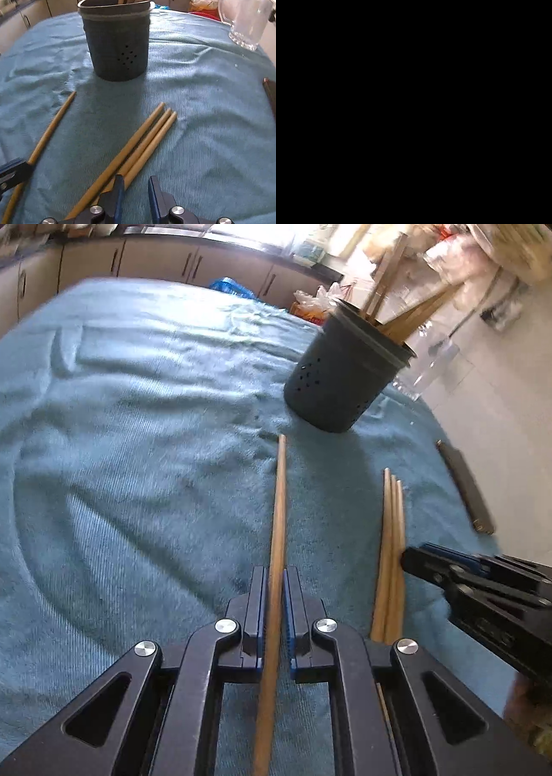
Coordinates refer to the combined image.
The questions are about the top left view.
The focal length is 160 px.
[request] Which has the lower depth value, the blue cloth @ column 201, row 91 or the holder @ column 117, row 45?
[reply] The holder
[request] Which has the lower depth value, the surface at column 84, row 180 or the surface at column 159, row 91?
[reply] The surface at column 84, row 180
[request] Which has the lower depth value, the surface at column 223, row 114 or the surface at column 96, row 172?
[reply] The surface at column 96, row 172
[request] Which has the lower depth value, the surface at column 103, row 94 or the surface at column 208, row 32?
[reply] The surface at column 103, row 94
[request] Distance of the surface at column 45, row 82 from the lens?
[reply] 8.1 in
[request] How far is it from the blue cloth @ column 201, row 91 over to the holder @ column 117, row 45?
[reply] 4.6 in
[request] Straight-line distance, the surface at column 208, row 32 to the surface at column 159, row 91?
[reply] 9.6 in
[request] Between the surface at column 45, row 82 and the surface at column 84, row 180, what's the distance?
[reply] 6.5 in
